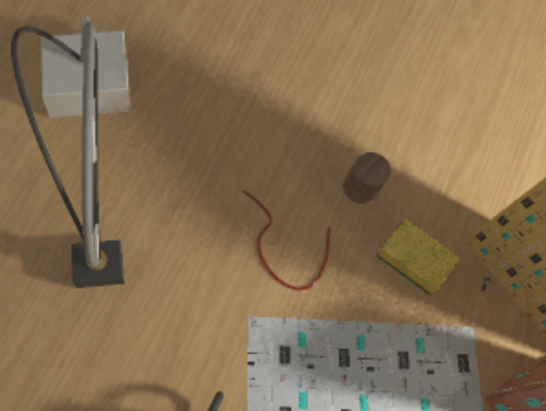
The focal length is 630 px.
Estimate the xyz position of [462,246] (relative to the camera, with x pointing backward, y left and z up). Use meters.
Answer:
(-0.923, -0.256, -0.058)

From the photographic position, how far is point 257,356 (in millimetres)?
819

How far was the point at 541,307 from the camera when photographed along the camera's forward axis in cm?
86.3

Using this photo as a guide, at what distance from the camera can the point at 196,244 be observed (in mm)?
866

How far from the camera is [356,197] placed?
911 mm

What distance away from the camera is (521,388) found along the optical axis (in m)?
0.774

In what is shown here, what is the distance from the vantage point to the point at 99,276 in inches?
31.21

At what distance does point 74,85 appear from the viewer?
2.835ft

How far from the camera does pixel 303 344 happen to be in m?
0.835

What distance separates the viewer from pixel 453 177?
0.963 m
